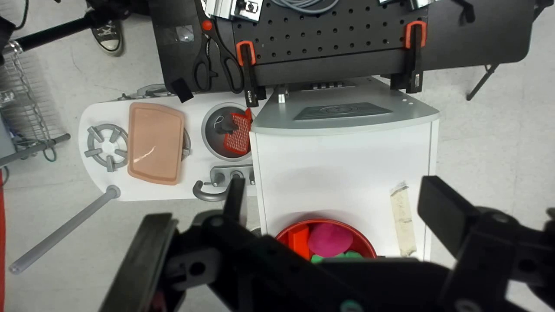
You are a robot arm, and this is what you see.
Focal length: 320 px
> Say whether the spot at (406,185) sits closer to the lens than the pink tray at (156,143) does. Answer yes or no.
Yes.
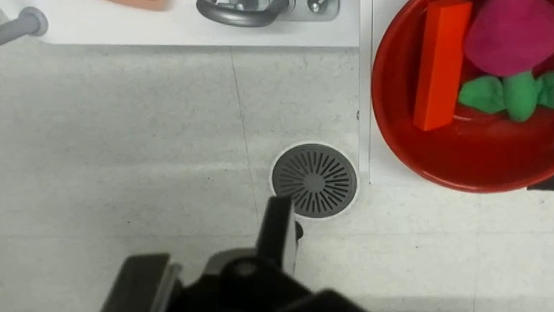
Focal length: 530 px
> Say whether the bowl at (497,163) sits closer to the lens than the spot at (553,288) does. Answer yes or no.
Yes.
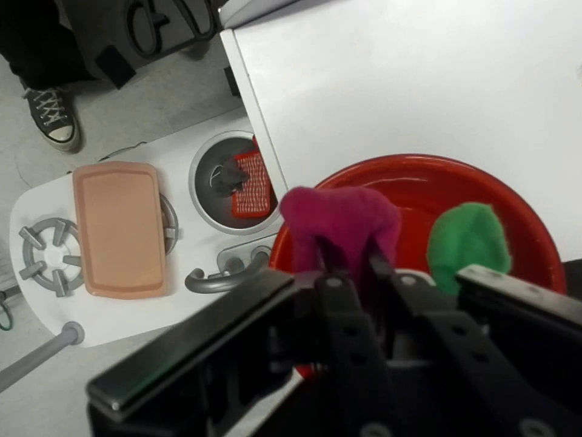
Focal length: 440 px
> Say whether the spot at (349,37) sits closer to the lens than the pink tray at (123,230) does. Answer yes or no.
Yes.
